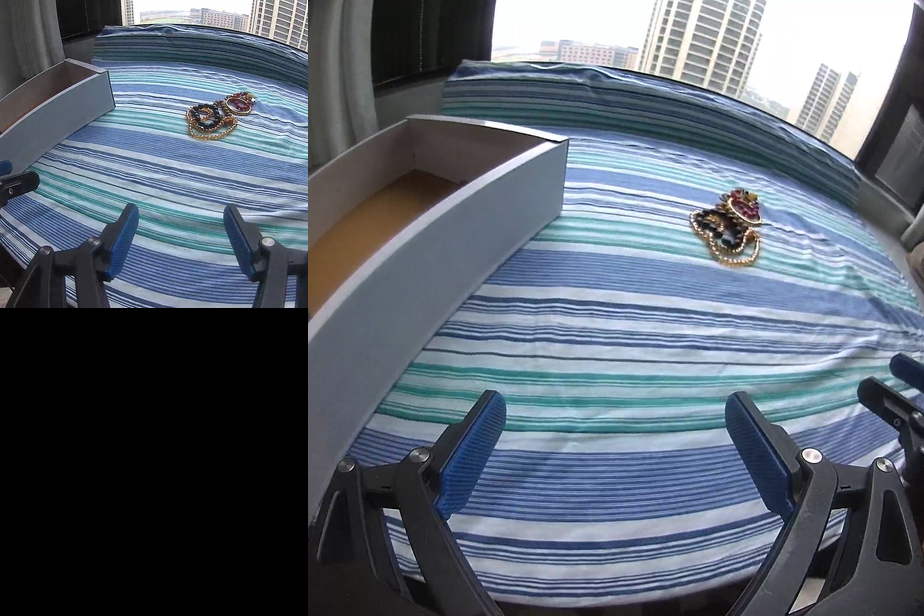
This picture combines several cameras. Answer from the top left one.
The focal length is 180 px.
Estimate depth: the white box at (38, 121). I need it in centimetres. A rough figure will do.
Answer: approximately 29 centimetres
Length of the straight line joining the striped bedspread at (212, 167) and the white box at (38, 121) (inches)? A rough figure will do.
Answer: approximately 13 inches
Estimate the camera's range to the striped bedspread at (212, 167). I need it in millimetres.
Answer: approximately 276 millimetres
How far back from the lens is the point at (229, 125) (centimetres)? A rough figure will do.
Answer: approximately 34 centimetres
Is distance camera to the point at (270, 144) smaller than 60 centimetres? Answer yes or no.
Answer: yes
